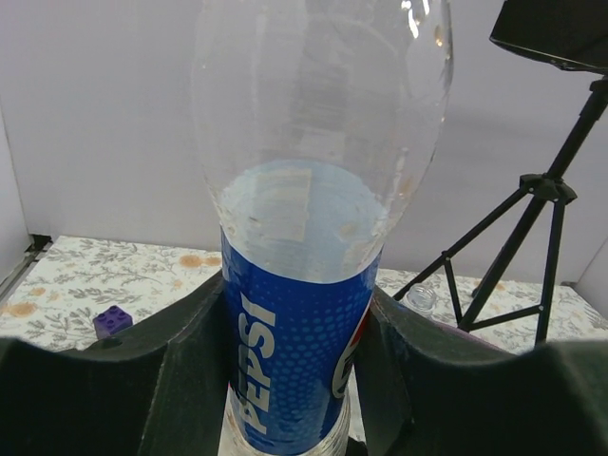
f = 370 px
<question>Distance of the point at (468,294) from the lens? Tell me briefly.</question>
<answer>Around 761 mm.</answer>
<question>Distance of the point at (579,374) from the lens? Tell me briefly.</question>
<answer>Around 32 mm.</answer>
<question>Distance of the point at (219,348) from the lens? Tell me briefly.</question>
<answer>Around 110 mm.</answer>
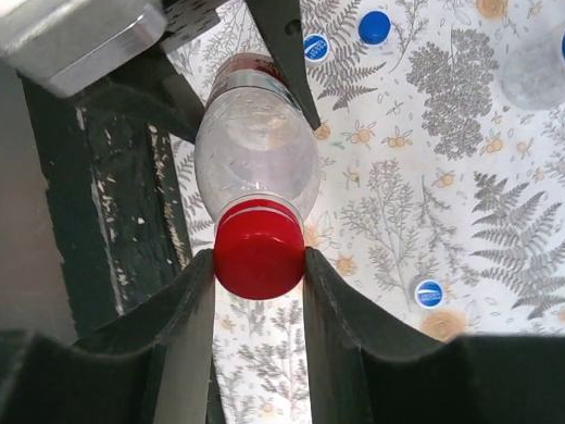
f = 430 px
<question>Distance of the point at (497,259) from the lens? Tell me briefly.</question>
<answer>Around 435 mm.</answer>
<question>Distance of the point at (164,339) from the lens? Tell me briefly.</question>
<answer>Around 74 mm.</answer>
<question>Distance of the point at (172,359) from the lens? Tell me briefly.</question>
<answer>Around 77 mm.</answer>
